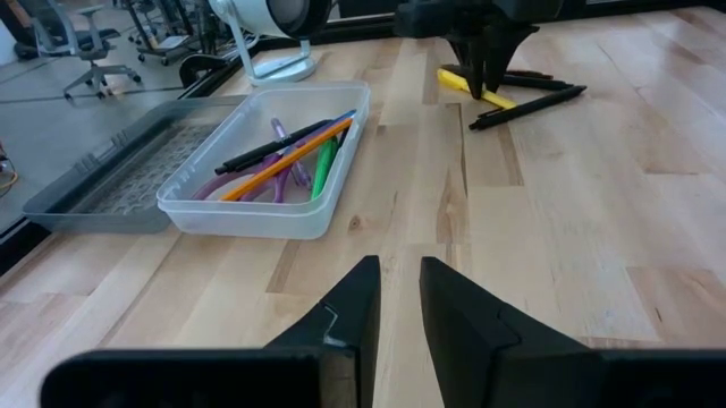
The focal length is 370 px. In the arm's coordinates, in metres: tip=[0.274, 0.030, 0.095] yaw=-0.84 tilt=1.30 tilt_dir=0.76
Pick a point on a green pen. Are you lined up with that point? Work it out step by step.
Green pen: at (326, 149)
Where the gripper would land if it went straight down: below the image
Gap right in the image ≈ -0.056 m
Gap up in the image ≈ 0.227 m
Image right, in the arm's axes = (cos(yaw), sin(yaw)) = (cos(-0.84), sin(-0.84)) = (0.667, -0.745)
Image up, in the arm's axes = (-sin(yaw), cos(yaw)) = (0.745, 0.667)
Move = gap right × image right + gap up × image up = -0.056 × (0.667, -0.745) + 0.227 × (0.745, 0.667) = (0.132, 0.193) m
Goal = tip + move = (0.274, 0.030) + (0.132, 0.193) = (0.406, 0.223) m
Length of the move = √(0.132² + 0.193²) = 0.234 m
Lined up (within 0.02 m)? 0.234 ≥ 0.02, so no
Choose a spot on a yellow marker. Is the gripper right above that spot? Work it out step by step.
Yellow marker: at (449, 79)
Where the gripper would land if it went straight down: below the image
Gap right in the image ≈ 0.083 m
Gap up in the image ≈ 0.369 m
Image right, in the arm's axes = (cos(yaw), sin(yaw)) = (cos(-0.84), sin(-0.84)) = (0.667, -0.745)
Image up, in the arm's axes = (-sin(yaw), cos(yaw)) = (0.745, 0.667)
Move = gap right × image right + gap up × image up = 0.083 × (0.667, -0.745) + 0.369 × (0.745, 0.667) = (0.330, 0.184) m
Goal = tip + move = (0.274, 0.030) + (0.330, 0.184) = (0.604, 0.214) m
Length of the move = √(0.330² + 0.184²) = 0.378 m
Lined up (within 0.02 m)? 0.378 ≥ 0.02, so no
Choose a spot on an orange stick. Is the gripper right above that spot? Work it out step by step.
Orange stick: at (258, 179)
Where the gripper would land if it went straight down: below the image
Gap right in the image ≈ -0.104 m
Gap up in the image ≈ 0.173 m
Image right, in the arm's axes = (cos(yaw), sin(yaw)) = (cos(-0.84), sin(-0.84)) = (0.667, -0.745)
Image up, in the arm's axes = (-sin(yaw), cos(yaw)) = (0.745, 0.667)
Move = gap right × image right + gap up × image up = -0.104 × (0.667, -0.745) + 0.173 × (0.745, 0.667) = (0.060, 0.193) m
Goal = tip + move = (0.274, 0.030) + (0.060, 0.193) = (0.334, 0.223) m
Length of the move = √(0.060² + 0.193²) = 0.202 m
Lined up (within 0.02 m)? 0.202 ≥ 0.02, so no
